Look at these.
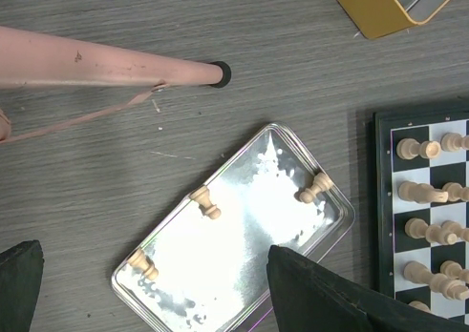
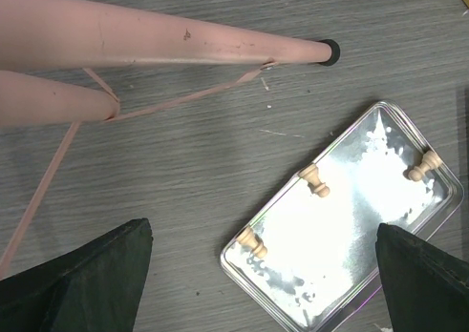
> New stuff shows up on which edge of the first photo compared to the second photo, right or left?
right
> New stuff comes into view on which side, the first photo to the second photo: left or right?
left
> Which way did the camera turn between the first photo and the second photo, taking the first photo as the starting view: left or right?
left
